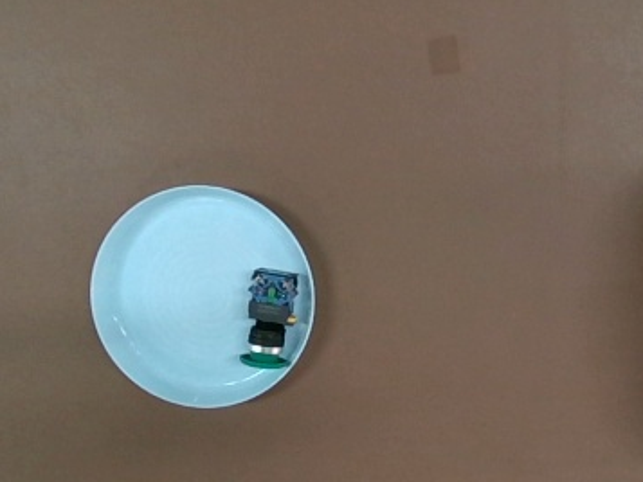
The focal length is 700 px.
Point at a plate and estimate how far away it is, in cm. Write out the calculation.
Location: (177, 259)
Opposite edges: (90, 296), (314, 296)
Span in pixels = 314 − 90 = 224 px
Actual span ≈ 18.4 cm
Distance = focal length × actual span ÷ span in pixels = 700 × 18.4 ÷ 224 = 57.5 cm
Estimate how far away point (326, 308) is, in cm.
58.5
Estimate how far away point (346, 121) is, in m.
0.567
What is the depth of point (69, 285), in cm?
58.7
